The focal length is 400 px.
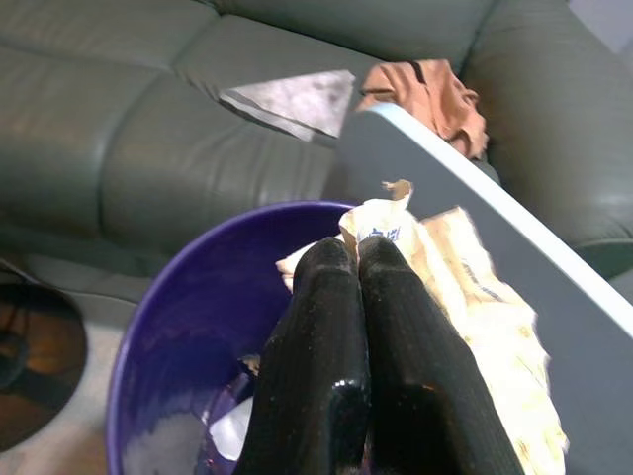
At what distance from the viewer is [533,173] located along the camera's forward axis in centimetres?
55.7

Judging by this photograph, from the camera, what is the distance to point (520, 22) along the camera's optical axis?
79.9cm

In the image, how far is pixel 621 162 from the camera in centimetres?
50.7

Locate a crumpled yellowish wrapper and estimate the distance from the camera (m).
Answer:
(474,308), 0.131 m

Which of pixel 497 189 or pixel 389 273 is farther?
pixel 497 189

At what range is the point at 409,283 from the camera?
71 millimetres

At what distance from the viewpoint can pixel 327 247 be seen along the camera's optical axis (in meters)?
0.085

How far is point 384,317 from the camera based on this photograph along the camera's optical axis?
0.065 m

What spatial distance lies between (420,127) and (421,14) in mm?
619

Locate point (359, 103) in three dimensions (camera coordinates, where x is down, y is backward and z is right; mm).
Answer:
(-220, -676, 74)

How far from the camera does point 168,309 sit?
0.904 ft

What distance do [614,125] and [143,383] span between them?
0.646 metres

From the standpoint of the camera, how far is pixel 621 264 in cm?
52.8

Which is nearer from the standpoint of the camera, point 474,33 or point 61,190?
point 61,190

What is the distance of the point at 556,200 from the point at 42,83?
681 mm

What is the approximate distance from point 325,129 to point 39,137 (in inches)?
14.87

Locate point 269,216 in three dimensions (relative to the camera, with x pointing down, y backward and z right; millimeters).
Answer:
(-13, -297, -34)
